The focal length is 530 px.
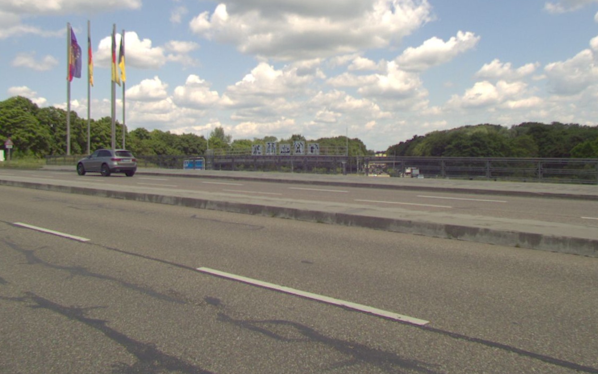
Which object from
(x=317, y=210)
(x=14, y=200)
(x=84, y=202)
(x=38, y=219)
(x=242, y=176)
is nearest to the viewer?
(x=317, y=210)

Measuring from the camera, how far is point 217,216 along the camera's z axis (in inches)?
426

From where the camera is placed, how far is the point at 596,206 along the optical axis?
15096mm

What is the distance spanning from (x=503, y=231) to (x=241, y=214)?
5295 mm

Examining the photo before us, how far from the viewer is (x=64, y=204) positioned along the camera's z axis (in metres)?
13.6

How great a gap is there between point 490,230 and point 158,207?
780 cm

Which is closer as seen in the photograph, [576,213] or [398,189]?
[576,213]

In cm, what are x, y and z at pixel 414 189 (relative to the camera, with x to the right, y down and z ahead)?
(476, 7, 2202)

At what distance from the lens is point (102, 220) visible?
35.1 ft

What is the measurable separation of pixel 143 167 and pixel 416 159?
15675mm

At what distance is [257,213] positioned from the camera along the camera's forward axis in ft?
35.1

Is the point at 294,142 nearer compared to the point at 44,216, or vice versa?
the point at 44,216

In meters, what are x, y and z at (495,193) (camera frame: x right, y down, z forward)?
(7.25, 0.20, 19.73)

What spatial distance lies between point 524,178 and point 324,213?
16792 mm

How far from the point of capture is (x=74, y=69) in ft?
239

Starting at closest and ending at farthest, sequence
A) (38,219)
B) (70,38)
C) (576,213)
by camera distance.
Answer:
1. (38,219)
2. (576,213)
3. (70,38)

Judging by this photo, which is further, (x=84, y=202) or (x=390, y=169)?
(x=390, y=169)

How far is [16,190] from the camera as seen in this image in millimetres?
18335

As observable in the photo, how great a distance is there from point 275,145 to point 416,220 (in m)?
56.1

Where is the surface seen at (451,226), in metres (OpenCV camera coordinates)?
(2.25, 0.56, 7.93)

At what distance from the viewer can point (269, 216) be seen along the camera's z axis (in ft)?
34.4

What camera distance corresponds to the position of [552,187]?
21.0 metres

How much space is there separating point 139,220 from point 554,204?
11.4m
